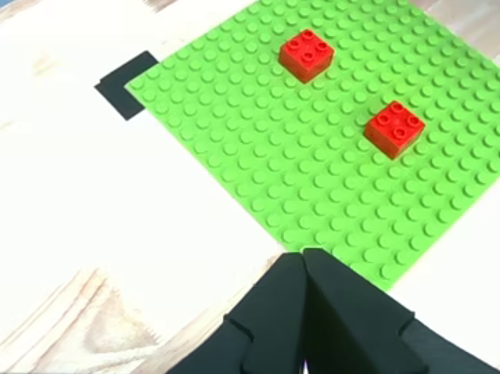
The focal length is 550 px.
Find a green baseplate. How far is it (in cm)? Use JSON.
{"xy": [270, 141], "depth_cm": 41.7}
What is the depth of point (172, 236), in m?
0.378
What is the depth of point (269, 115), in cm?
43.1
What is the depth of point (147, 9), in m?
0.484
